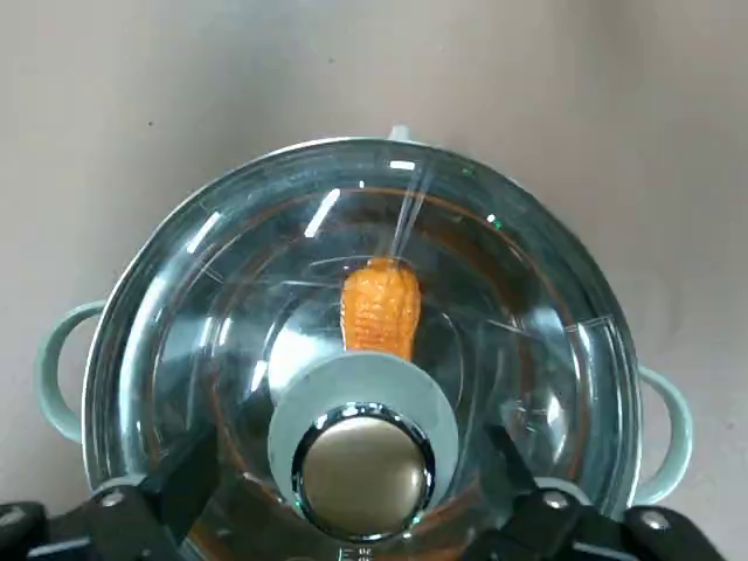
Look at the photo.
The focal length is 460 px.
How far is the corn at (379, 306) from where the fingertips are, in mm? Format: JSON
Answer: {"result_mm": 74}
Does the lid knob at (364, 458) lie closer than 16 mm to the tips of the claw? Format: JSON
Answer: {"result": false}
